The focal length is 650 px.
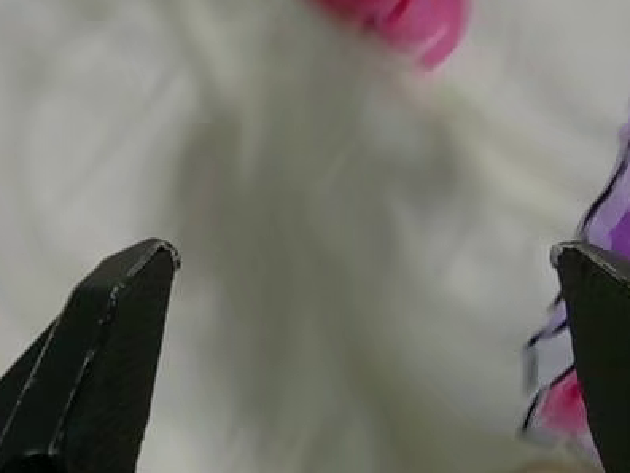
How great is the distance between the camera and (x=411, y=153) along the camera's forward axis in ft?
0.752

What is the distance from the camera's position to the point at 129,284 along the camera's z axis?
89 millimetres

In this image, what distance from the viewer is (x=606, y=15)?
0.221m

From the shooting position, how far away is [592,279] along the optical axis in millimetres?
100

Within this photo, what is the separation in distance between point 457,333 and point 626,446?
150 millimetres

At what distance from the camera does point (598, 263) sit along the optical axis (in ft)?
0.324

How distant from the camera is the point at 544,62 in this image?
0.224 meters

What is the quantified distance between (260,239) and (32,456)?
16.2 cm

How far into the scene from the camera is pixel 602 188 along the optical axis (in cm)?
22.8

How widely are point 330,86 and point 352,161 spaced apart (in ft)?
0.090

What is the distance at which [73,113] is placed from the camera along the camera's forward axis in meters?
0.219

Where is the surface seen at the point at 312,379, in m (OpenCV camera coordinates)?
(-0.001, 0.050, 0.234)

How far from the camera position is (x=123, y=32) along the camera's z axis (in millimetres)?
213

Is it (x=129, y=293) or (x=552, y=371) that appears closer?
(x=129, y=293)

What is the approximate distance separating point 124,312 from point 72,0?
16.4cm

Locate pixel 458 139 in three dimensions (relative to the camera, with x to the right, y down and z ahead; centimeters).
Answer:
(5.1, -3.5, 22.8)

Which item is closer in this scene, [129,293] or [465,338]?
[129,293]

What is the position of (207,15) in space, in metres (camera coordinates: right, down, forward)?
(-0.037, -0.076, 0.218)

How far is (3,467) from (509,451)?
21.8 cm

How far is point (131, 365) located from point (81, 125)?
0.152 metres

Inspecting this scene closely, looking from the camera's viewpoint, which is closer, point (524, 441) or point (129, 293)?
point (129, 293)
